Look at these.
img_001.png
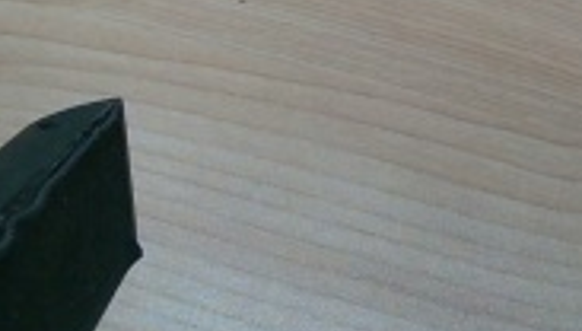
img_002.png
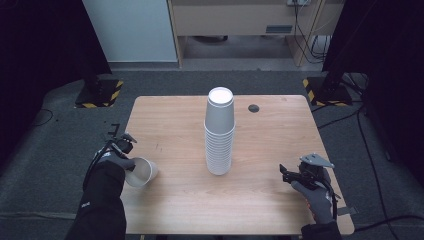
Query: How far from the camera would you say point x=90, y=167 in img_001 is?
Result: Approximately 0.087 m.
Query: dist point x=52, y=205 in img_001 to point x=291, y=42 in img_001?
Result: Approximately 0.121 m.
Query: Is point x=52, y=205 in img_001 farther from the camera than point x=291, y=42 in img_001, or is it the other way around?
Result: Point x=291, y=42 in img_001.
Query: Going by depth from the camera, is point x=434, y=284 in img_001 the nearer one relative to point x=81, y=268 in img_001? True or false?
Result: False.
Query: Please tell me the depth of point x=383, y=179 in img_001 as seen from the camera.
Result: Approximately 0.165 m.
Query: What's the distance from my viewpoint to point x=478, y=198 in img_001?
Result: Approximately 0.160 m.
